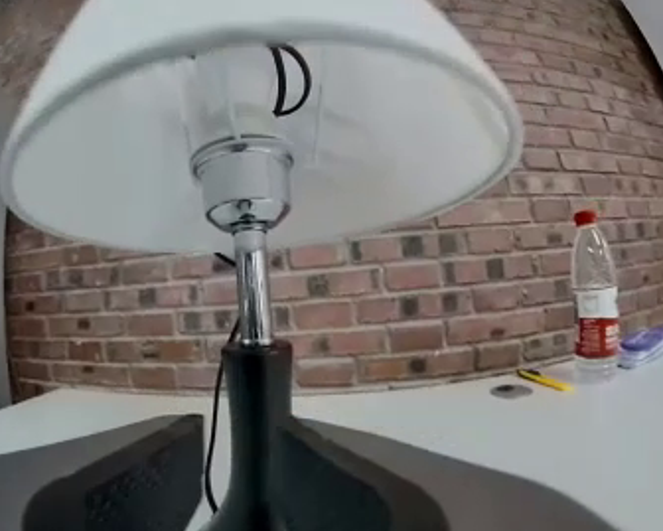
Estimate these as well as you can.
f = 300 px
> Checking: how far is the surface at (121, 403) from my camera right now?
34.8 centimeters
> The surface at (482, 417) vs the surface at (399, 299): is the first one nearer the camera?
yes
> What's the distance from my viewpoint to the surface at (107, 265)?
52.9 centimeters
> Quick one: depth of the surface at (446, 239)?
60.9 centimeters
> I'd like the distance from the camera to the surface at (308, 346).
56.2 centimeters
